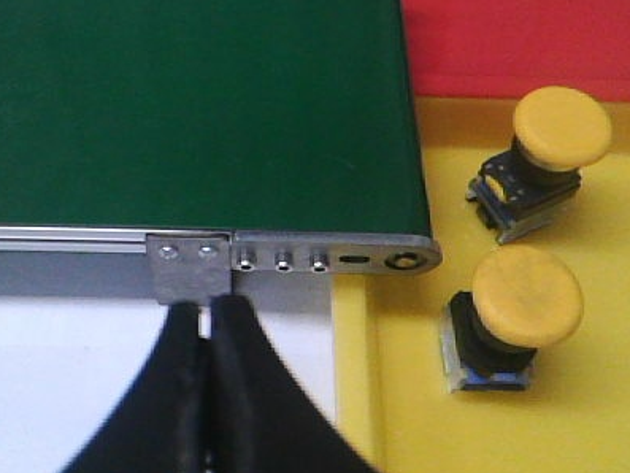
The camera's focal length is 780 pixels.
the yellow cap @ (526, 296) width estimate: 3.7 cm.
camera depth of the yellow cap @ (526, 296): 27.7 cm.
spatial distance the yellow cap @ (526, 296) to the yellow tray @ (597, 457): 9.6 cm.
